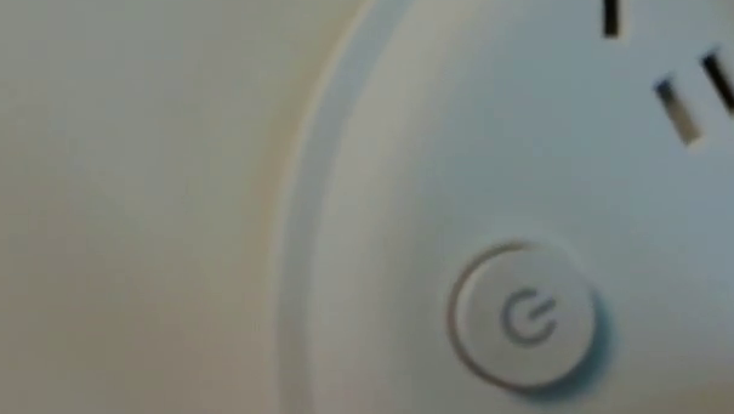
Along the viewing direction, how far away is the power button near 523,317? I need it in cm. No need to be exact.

Approx. 11 cm.

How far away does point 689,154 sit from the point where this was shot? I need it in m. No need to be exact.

Approx. 0.12 m.

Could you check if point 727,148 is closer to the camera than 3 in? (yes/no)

No.

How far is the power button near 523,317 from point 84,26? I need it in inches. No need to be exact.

Approx. 3 in.

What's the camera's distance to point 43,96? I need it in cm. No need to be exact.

Approx. 14 cm.

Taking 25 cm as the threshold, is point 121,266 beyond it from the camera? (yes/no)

No.

